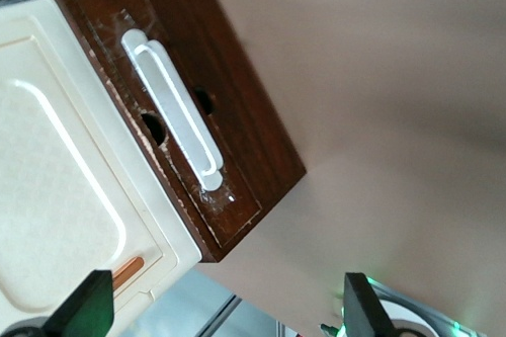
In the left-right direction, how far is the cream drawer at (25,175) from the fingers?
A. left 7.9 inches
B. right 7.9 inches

A

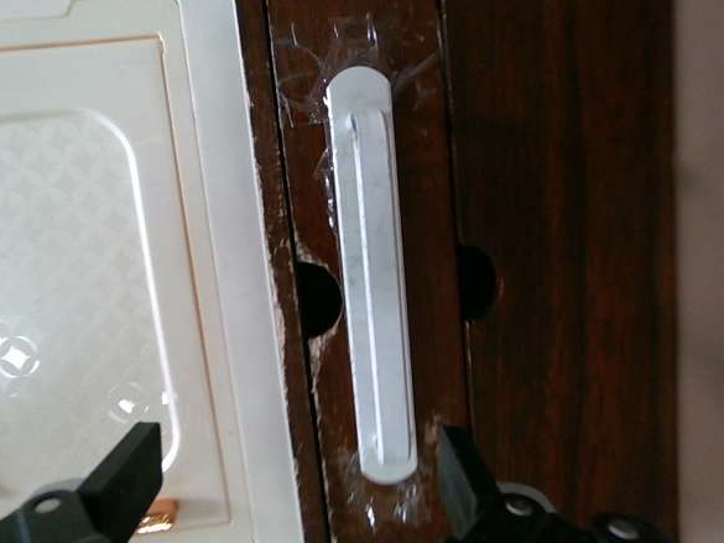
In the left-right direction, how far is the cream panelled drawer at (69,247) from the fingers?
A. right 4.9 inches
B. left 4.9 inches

B

